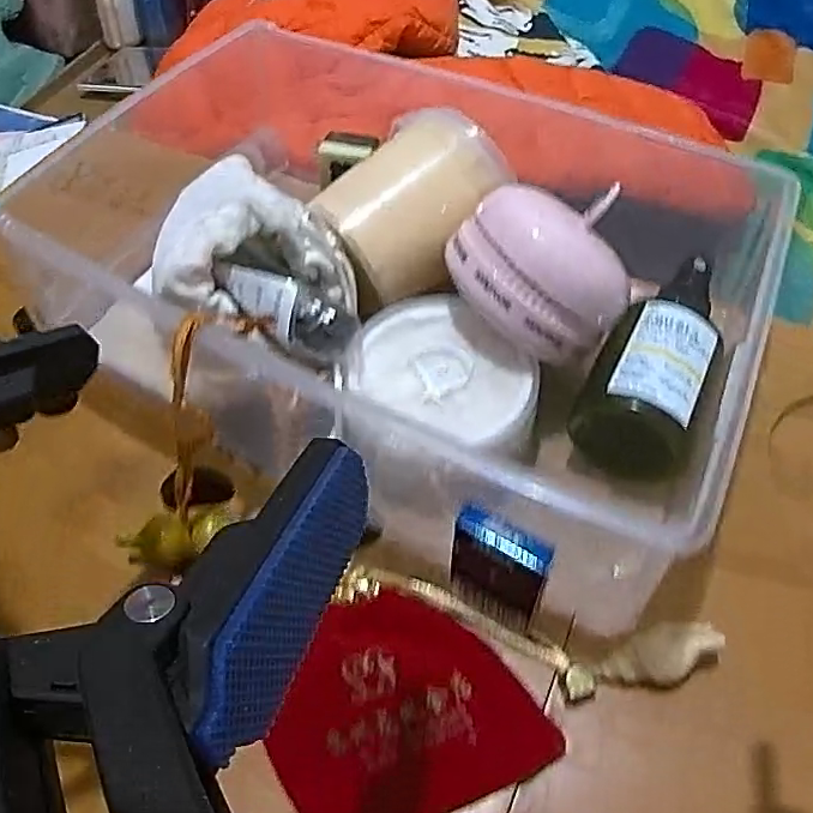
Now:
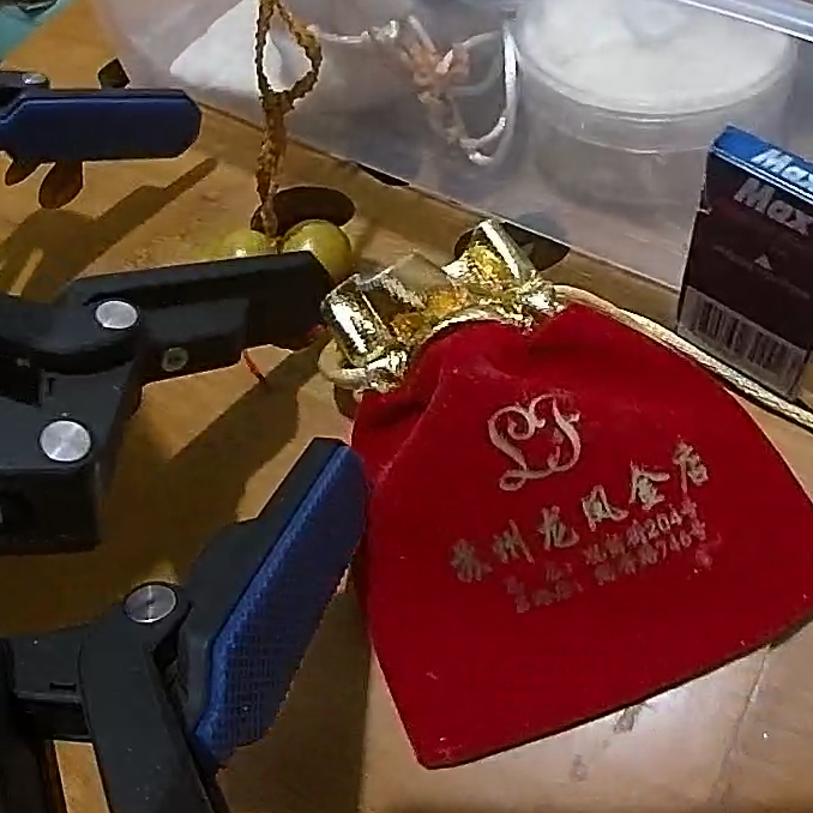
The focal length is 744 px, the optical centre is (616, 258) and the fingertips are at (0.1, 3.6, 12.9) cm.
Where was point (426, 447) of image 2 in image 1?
[306, 678]
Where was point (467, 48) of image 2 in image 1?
[308, 397]
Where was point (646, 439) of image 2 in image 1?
[434, 672]
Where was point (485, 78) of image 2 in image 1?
[321, 415]
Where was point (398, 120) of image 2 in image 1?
[255, 416]
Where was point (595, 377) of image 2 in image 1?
[400, 636]
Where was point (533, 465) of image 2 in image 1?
[369, 690]
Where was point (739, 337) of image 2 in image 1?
[488, 601]
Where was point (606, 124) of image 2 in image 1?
[404, 449]
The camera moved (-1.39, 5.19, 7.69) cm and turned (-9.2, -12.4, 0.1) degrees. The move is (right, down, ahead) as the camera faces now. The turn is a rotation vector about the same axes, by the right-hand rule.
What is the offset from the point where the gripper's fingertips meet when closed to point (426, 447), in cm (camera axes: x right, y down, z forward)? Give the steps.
In image 1: (306, 678)
Lens distortion: too large to triangulate
Depth by eye ≈ 11.1 cm
Right of the camera ≈ -3.0 cm
Down from the camera ≈ 3.0 cm
Offset = (right, down, depth) - fingertips = (-3.0, 3.0, 11.1) - (0.1, 3.6, 12.9) = (-3.1, -0.6, -1.8) cm
Between the fingers? maybe
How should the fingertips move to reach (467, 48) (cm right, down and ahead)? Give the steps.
In image 1: (308, 397)
Lens distortion: too large to triangulate
Depth by eye ≈ 12.4 cm
Right of the camera ≈ -2.6 cm
Down from the camera ≈ -3.6 cm
Offset = (right, down, depth) - fingertips = (-2.6, -3.6, 12.4) - (0.1, 3.6, 12.9) = (-2.7, -7.2, -0.5) cm
Between the fingers? no
